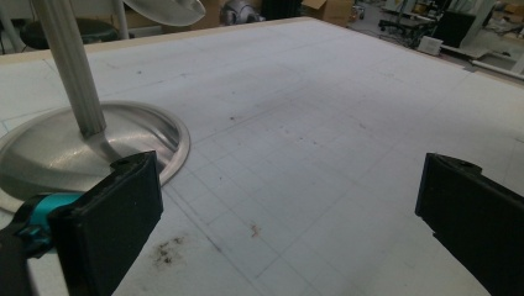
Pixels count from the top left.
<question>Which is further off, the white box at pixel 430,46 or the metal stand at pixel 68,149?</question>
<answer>the white box</answer>
